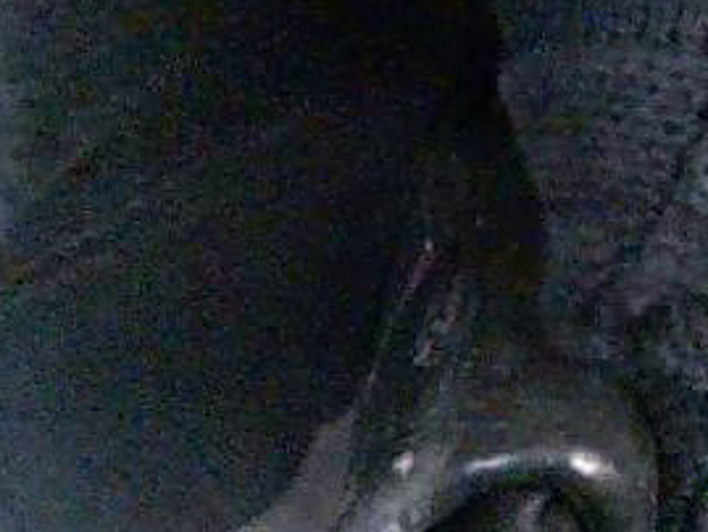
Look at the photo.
Seen from the camera, point (611, 425) lies at a depth of 0.053 m.
From the lens, point (672, 235) is about 0.052 m away.
Point (643, 143) has a depth from the camera of 0.052 m.
Seen from the camera, point (667, 375) lies at a depth of 0.055 m.
In camera coordinates, point (601, 114) has a depth of 0.053 m.
Measured in 3D, the distance from point (654, 104) to point (601, 114) is 0.003 m.
Point (654, 104) lies at roughly 0.051 m from the camera.
From the viewpoint of this photo, point (661, 483) is 0.055 m away.
